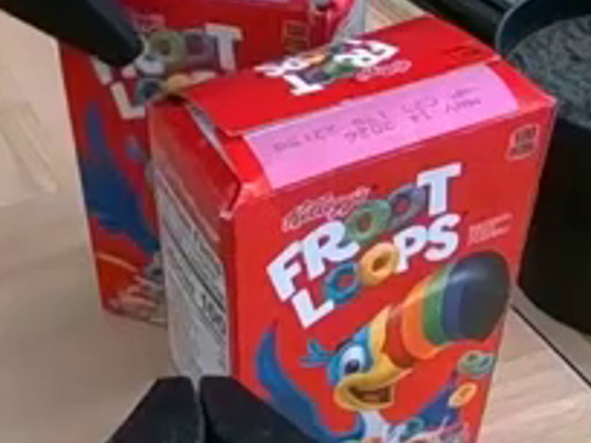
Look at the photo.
Which is the closer of the two, pixel (447, 244) or pixel (128, 134)?
Pixel (447, 244)

What's the straight distance from pixel (447, 244) over to pixel (186, 322)?
0.061 m

Need to know the nearer one: pixel (224, 293) or pixel (186, 322).
Pixel (224, 293)

Please report the distance between the lens and pixel (39, 369).
0.302 m

distance from camera to pixel (140, 102)?
0.257 m

How far is pixel (473, 128) from me, looking through this camera?
0.194 m

